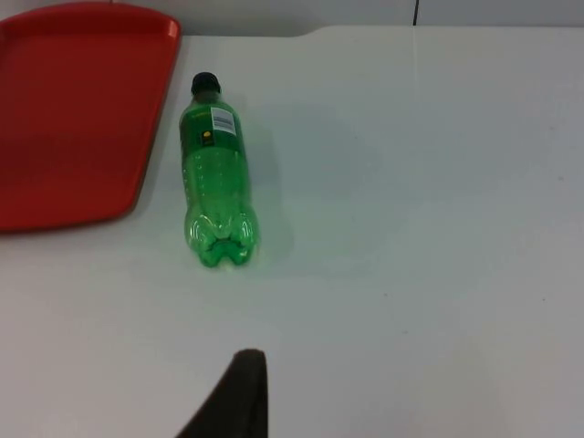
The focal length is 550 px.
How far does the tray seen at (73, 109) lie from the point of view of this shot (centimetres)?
62.9 centimetres

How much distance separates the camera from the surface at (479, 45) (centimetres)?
68.5 centimetres

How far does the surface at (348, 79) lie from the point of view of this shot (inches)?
25.6 inches

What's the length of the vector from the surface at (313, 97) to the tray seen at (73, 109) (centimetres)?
27.0 centimetres

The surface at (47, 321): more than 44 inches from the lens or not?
No

